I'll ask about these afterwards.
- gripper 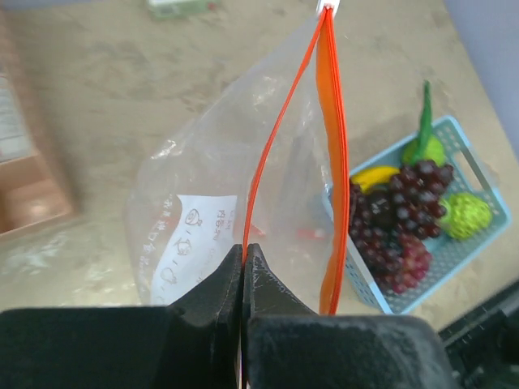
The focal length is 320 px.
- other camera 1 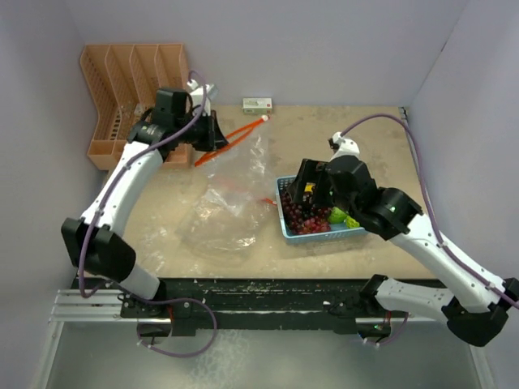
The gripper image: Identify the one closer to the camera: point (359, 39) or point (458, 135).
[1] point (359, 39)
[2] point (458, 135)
2
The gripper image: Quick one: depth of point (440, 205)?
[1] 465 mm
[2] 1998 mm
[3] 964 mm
1
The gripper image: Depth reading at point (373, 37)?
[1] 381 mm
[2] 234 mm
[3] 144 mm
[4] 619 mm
4
